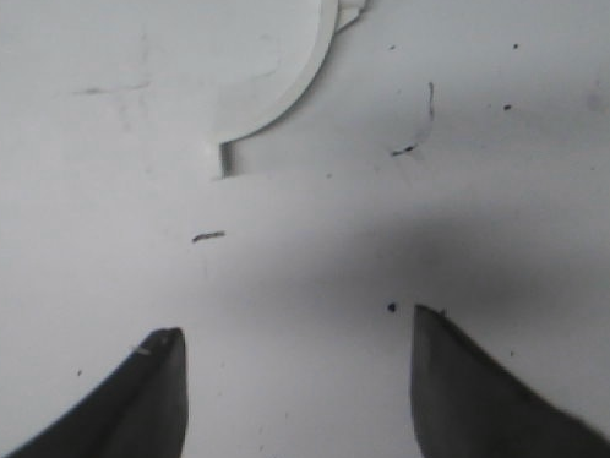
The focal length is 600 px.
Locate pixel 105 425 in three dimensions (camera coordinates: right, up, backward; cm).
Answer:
(-2.6, -2.6, -8.0)

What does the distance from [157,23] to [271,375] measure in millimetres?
172

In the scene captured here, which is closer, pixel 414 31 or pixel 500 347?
pixel 414 31

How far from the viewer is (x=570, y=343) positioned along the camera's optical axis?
11.74 inches

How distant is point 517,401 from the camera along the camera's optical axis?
0.279 ft

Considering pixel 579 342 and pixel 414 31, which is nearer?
pixel 414 31

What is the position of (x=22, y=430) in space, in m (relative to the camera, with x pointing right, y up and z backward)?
(-0.134, -0.095, -0.289)

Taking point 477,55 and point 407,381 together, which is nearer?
point 477,55

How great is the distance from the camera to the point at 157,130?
27.4 centimetres

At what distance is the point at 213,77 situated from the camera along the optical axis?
272 mm

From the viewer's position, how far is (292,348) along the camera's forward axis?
0.957ft

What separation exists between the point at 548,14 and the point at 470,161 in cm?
7.4

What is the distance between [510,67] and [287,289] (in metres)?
0.146

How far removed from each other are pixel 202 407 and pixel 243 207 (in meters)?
0.098

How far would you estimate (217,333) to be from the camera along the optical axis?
289mm

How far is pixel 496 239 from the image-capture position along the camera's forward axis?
0.289 metres

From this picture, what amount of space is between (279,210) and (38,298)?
120mm

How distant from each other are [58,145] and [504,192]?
0.680 feet

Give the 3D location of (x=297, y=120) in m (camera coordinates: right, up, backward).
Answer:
(-0.004, 0.050, -0.277)

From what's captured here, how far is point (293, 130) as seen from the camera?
0.909 ft

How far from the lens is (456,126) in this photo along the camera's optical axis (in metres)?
0.281
